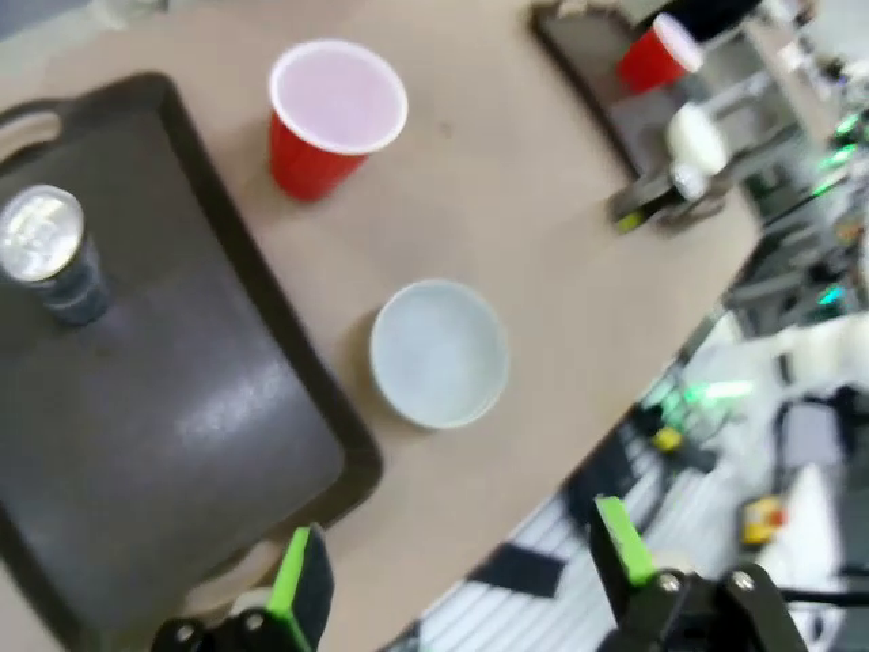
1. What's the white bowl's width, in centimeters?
~11.6cm
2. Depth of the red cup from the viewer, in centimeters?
~31.2cm
